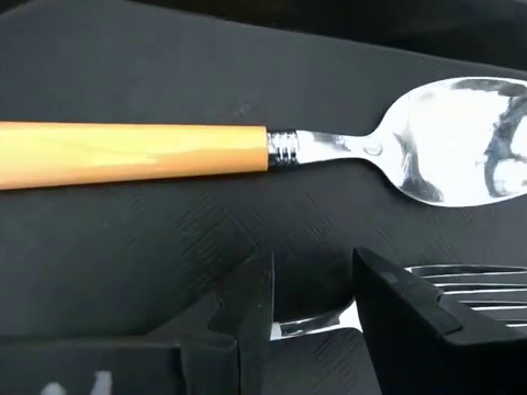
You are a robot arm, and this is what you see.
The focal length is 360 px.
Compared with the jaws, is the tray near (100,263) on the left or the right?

Left

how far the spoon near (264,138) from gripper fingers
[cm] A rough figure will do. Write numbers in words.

Four centimetres

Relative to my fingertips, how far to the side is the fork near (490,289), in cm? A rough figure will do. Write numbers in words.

Six centimetres right

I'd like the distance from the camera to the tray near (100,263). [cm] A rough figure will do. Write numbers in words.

Ten centimetres

